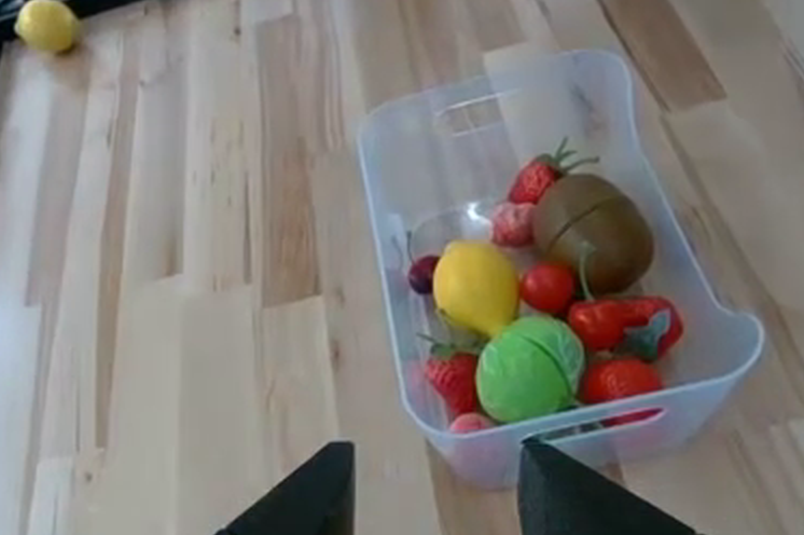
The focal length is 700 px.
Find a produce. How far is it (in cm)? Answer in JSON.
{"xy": [589, 221], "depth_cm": 33.1}
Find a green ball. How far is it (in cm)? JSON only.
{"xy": [533, 354], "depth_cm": 30.3}
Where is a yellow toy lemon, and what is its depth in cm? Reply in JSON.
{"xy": [48, 24], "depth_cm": 57.7}
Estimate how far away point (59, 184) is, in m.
0.511
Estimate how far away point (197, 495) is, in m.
0.362
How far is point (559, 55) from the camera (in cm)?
44.2
